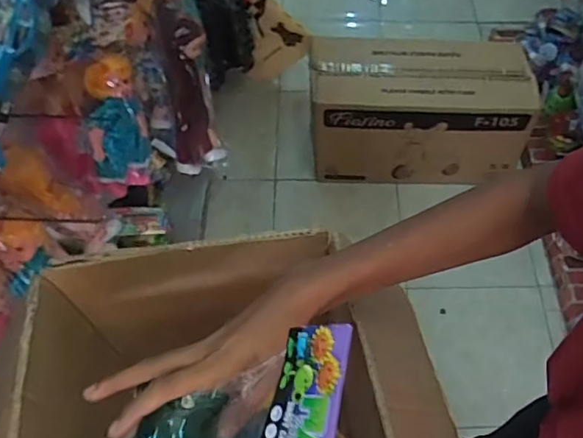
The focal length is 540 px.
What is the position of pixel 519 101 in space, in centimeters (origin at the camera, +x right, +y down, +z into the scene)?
(63.7, -32.9, 147.0)

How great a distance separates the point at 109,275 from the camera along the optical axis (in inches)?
22.18

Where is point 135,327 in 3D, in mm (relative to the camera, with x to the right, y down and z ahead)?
(-182, 128, 664)

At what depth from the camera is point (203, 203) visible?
177.5 centimetres

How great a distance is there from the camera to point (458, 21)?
7.188ft

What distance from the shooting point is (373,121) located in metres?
1.56

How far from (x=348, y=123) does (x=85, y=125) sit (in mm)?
715

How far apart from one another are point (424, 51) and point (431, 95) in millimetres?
174

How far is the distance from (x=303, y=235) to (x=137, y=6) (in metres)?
0.83

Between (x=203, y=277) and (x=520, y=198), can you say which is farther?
(x=203, y=277)

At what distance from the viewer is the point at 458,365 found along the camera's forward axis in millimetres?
1501

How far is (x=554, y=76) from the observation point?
1687 millimetres

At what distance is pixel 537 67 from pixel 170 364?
1.71 m

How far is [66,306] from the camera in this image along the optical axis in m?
0.60

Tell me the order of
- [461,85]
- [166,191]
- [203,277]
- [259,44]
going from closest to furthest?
[203,277] < [461,85] < [166,191] < [259,44]

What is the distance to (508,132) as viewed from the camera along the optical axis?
155.4 cm

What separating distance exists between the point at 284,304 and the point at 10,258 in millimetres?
680

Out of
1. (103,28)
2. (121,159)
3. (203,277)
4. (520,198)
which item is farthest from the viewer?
(121,159)

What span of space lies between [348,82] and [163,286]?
109.1 centimetres

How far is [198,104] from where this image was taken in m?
1.46

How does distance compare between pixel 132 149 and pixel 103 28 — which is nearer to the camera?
pixel 103 28

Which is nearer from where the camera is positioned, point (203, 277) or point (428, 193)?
point (203, 277)

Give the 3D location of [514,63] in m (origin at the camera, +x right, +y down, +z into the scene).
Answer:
(0.646, -0.450, 1.531)
